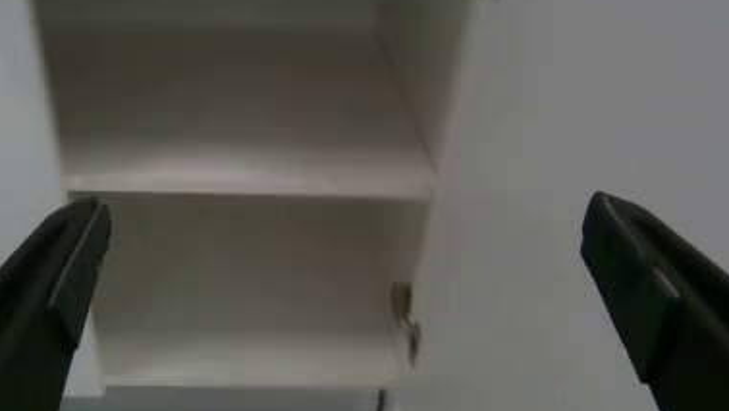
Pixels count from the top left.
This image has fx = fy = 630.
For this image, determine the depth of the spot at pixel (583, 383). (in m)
0.42
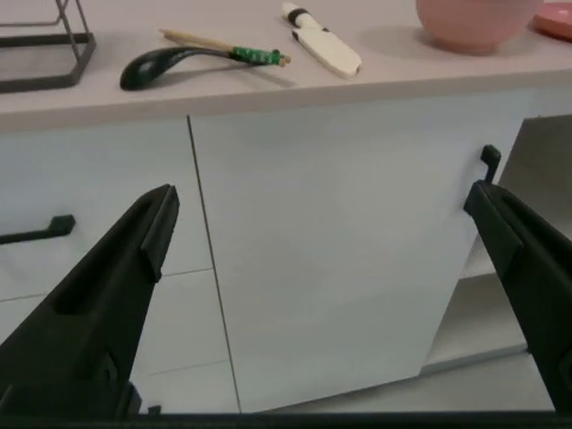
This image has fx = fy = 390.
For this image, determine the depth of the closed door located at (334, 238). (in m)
0.52
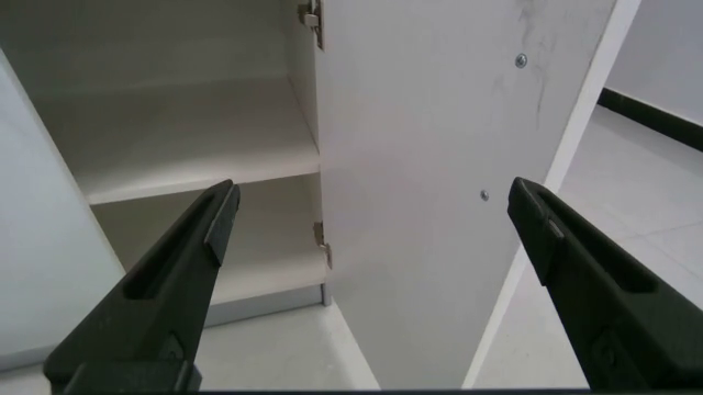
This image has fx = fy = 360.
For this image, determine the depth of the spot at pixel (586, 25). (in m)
0.16
